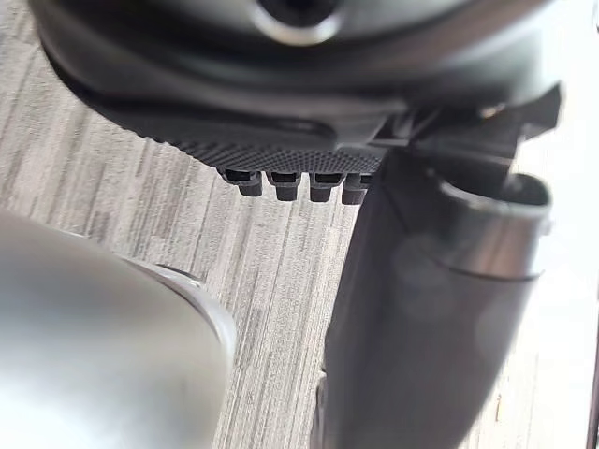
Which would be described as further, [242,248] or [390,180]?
[242,248]

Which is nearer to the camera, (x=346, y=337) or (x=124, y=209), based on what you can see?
(x=346, y=337)

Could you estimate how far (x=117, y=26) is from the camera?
36mm

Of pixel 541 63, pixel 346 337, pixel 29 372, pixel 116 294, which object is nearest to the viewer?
pixel 541 63

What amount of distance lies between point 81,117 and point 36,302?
1.748ft

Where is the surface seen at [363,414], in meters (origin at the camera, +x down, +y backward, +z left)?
(0.038, -0.060, -0.011)

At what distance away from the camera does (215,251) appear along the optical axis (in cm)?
60.1

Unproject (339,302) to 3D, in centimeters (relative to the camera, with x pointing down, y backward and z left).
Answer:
(1.5, -6.5, -0.7)

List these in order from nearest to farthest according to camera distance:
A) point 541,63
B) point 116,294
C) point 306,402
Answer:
point 541,63 → point 116,294 → point 306,402

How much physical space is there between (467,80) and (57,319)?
17.5 cm

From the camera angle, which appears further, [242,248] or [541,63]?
[242,248]

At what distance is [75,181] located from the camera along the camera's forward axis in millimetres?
493

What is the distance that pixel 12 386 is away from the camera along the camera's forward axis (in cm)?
10.0

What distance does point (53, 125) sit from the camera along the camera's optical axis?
0.481 meters

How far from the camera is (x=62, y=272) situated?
5.84 inches

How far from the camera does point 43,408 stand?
83 millimetres

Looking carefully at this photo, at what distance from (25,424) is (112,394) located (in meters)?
0.045

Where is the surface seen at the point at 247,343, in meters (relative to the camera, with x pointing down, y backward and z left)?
(0.236, -0.632, 0.144)

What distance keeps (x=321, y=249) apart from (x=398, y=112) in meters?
0.681

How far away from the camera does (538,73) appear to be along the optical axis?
3.8 centimetres

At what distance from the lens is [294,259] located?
27.12 inches

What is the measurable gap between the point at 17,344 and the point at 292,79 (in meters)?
0.149

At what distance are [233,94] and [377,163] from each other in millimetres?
35
